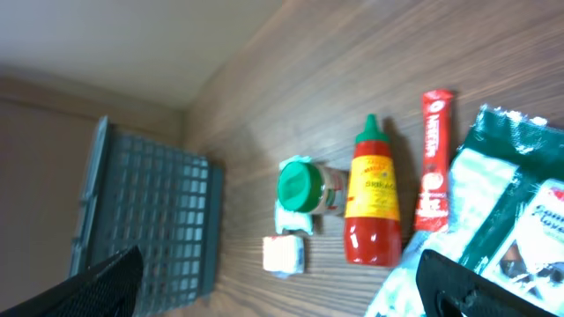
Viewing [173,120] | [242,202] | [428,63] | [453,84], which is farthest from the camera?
[173,120]

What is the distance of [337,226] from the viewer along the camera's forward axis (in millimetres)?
402

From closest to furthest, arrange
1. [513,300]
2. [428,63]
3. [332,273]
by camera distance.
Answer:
[513,300] < [428,63] < [332,273]

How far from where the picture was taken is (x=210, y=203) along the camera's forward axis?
68.8cm

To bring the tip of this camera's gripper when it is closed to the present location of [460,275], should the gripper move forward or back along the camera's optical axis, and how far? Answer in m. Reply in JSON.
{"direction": "back", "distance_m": 0.021}

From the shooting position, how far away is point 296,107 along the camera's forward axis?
0.532 metres

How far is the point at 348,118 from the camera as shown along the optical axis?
0.424 meters

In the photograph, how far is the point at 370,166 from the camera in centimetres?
32.2

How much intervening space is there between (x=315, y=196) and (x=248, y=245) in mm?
283

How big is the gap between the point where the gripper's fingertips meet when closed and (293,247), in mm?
351

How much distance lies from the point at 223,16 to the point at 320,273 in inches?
23.71

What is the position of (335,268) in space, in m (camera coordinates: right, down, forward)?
(0.077, 0.153, 0.393)

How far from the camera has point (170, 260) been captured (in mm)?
601

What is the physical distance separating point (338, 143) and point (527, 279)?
0.261 metres

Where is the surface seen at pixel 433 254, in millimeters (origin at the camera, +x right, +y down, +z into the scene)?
(47, 30, 86)

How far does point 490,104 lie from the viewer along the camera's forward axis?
277 millimetres

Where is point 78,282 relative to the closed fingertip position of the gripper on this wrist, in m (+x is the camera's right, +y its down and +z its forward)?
(-0.048, -0.005, -0.027)

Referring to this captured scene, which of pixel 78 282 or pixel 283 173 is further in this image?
pixel 283 173

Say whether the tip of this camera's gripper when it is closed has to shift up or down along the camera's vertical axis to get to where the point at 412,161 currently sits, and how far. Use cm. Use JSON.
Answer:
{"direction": "up", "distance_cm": 3.0}

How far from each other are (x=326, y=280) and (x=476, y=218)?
21.7cm

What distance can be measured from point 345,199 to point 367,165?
0.070 meters

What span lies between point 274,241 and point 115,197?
32.4 cm

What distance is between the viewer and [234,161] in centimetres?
68.9

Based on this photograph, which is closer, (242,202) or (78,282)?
(78,282)

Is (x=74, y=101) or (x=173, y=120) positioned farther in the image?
(x=173, y=120)

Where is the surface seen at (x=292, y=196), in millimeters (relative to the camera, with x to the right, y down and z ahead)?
(16, 50, 364)

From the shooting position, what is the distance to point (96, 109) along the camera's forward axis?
0.950m
